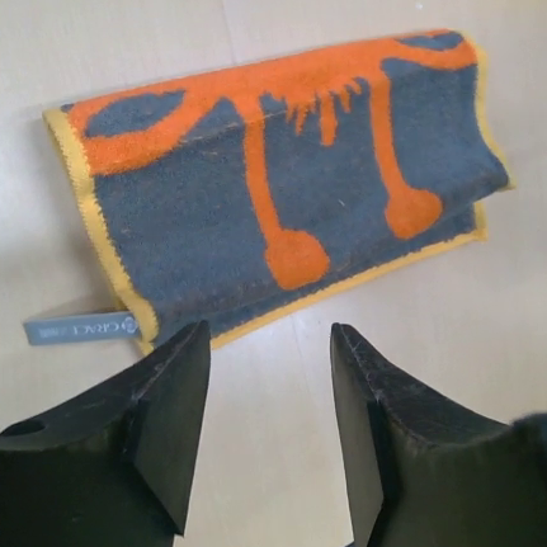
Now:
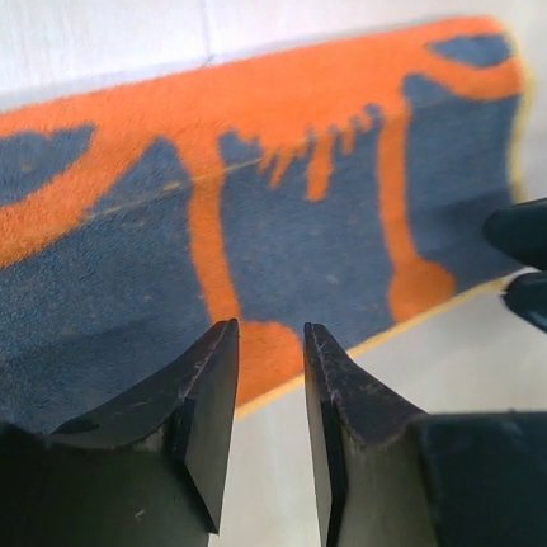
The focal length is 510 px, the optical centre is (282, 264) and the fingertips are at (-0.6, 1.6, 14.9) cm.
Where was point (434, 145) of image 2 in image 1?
[412, 105]
